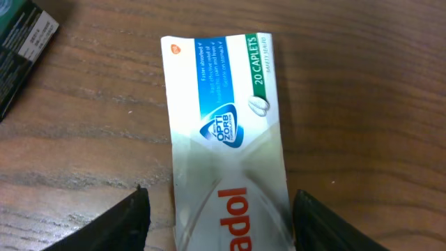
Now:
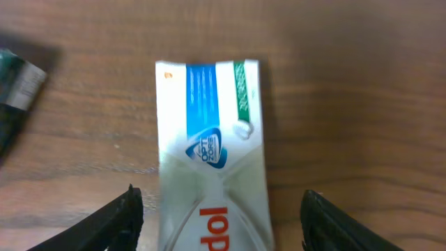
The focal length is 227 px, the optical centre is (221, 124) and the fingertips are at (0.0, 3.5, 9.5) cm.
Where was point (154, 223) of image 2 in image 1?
[165, 195]
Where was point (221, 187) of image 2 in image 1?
[238, 168]
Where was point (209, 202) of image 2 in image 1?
[228, 183]
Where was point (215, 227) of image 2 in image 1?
[235, 208]
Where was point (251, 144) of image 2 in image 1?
[268, 122]
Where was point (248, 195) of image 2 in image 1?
[267, 175]
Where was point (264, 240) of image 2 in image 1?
[284, 219]
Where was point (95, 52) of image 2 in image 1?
[115, 10]
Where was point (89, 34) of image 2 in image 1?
out of view
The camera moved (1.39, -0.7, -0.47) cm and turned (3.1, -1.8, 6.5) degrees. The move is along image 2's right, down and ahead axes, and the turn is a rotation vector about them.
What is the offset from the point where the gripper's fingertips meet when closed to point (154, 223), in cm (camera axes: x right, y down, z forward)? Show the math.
Same point in image 1: (165, 195)
Lens distortion: small
Corrected for the turn = (165, 195) rotated by (-3.1, 1.8, -6.5) degrees = (181, 214)
Disparity in x = 181 - 154 = 27 px
Pixels from centre = 181 - 221 = -40 px
Depth = (focal length * move right - pixels from centre * move ahead) / disparity = (227 * 1.39 - (-40) * (-0.47)) / 27 = (315.53 - 18.8) / 27 = 296.73 / 27 = 11.0 cm
Right of the camera = (x - centre x) * depth / focal length = (154 - 221) * 11.0 / 227 = -3.2 cm
Down from the camera = (y - centre y) * depth / focal length = (223 - 124) * 11.0 / 227 = 4.8 cm
From the fingertips = (right, down, depth) - fingertips = (-3.2, 4.8, 11.0) - (0.0, 3.5, 9.5) = (-3.2, 1.3, 1.5) cm
Between the fingers? no
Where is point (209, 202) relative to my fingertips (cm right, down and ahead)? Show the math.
Same point in image 1: (228, 183)
Lens distortion: small
Corrected for the turn = (228, 183) rotated by (-3.1, 1.8, -6.5) degrees = (243, 195)
Disparity in x = 243 - 209 = 34 px
Pixels from centre = 243 - 221 = 22 px
Depth = (focal length * move right - pixels from centre * move ahead) / disparity = (227 * 1.39 - 22 * (-0.47)) / 34 = (315.53 - (-10.34)) / 34 = 325.87 / 34 = 9.6 cm
Right of the camera = (x - centre x) * depth / focal length = (209 - 221) * 9.6 / 227 = -0.5 cm
Down from the camera = (y - centre y) * depth / focal length = (202 - 124) * 9.6 / 227 = 3.3 cm
From the fingertips = (right, down, depth) - fingertips = (-0.5, 3.3, 9.6) - (0.0, 3.5, 9.5) = (-0.5, -0.2, 0.1) cm
Between the fingers? yes
